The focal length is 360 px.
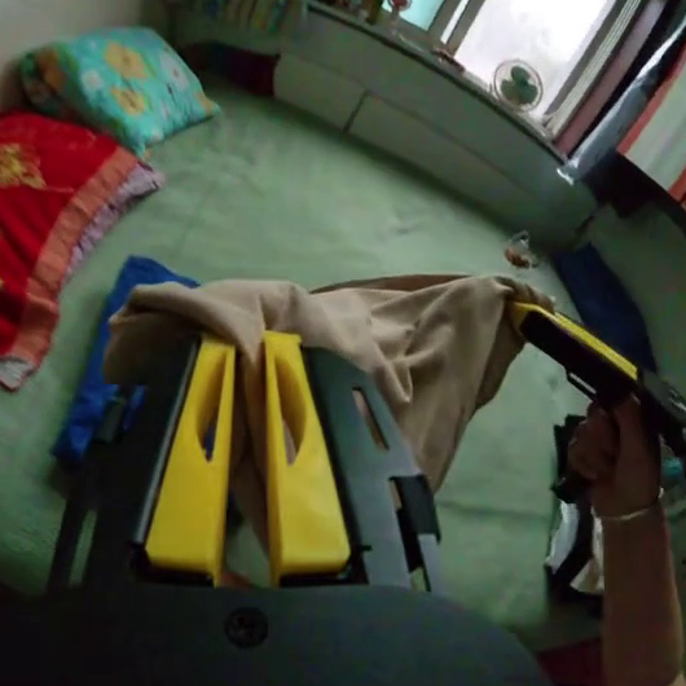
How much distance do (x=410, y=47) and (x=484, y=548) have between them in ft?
6.34

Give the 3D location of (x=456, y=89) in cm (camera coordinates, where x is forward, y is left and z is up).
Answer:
(155.3, -62.8, 123.1)

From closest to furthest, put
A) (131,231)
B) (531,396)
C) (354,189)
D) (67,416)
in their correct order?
(67,416), (131,231), (531,396), (354,189)

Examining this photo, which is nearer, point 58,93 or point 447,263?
point 58,93

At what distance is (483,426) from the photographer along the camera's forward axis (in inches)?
32.52

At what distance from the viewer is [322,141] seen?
1.43 m

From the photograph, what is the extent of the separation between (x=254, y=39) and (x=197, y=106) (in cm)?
69.8

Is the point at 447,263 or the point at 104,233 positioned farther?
the point at 447,263

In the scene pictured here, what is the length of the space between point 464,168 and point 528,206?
470 mm

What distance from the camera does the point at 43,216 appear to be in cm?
45.5

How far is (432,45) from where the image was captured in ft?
4.83

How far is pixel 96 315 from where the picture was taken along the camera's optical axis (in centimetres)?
50.3

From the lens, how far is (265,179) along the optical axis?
1.01 m

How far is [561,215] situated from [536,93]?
72.2 centimetres

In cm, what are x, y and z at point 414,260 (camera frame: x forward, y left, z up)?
(113.4, -23.0, 25.4)

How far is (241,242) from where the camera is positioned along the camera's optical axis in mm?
788

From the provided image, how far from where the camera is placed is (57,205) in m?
0.48

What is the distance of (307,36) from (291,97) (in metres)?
0.32

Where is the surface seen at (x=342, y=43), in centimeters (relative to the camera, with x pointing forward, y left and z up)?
(138.7, -8.2, 139.0)

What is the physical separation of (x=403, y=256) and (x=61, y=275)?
0.92 m

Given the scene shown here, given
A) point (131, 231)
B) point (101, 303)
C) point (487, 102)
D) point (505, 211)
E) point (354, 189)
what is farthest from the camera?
point (505, 211)

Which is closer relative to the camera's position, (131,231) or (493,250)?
(131,231)

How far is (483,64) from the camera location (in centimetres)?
163.6
